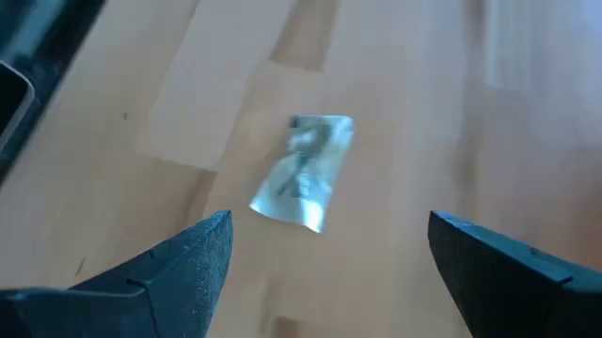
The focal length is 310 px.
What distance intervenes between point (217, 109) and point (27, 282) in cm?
11.5

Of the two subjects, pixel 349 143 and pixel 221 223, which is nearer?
pixel 221 223

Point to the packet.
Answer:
(306, 171)

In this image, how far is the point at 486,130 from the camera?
170mm

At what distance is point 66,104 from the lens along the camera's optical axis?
0.159m

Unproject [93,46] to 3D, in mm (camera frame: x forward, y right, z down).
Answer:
(171, -119, -70)

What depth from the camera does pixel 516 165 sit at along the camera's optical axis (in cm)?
16.5

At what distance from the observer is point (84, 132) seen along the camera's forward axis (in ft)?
0.507

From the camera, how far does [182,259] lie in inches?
2.81

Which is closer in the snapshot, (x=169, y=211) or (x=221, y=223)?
(x=221, y=223)

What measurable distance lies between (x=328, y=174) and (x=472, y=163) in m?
0.081

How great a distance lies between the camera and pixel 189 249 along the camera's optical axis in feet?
0.247

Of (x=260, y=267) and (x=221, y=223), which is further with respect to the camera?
(x=260, y=267)

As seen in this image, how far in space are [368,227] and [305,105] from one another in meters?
0.073

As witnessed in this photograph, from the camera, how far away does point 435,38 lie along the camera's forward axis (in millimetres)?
188

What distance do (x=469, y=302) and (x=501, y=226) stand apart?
0.290 feet

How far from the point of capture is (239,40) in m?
0.178

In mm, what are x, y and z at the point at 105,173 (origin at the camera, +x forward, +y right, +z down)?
(149, -98, 2)
